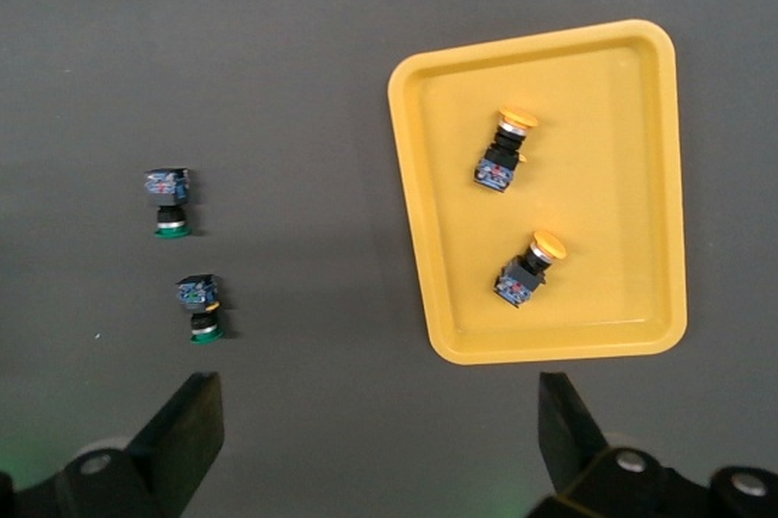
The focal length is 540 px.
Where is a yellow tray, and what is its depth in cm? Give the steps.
Location: (612, 130)
Endpoints: (529, 35), (550, 360)
Span in the image = √((550 − 529)² + (360 − 35)²) = 326 px
Actual span ≈ 33.3 cm
Depth = focal length × actual span / span in the image = 540 × 33.3 / 326 = 55.2 cm
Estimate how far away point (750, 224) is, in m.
0.530
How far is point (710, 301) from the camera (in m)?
0.557
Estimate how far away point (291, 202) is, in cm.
61.1
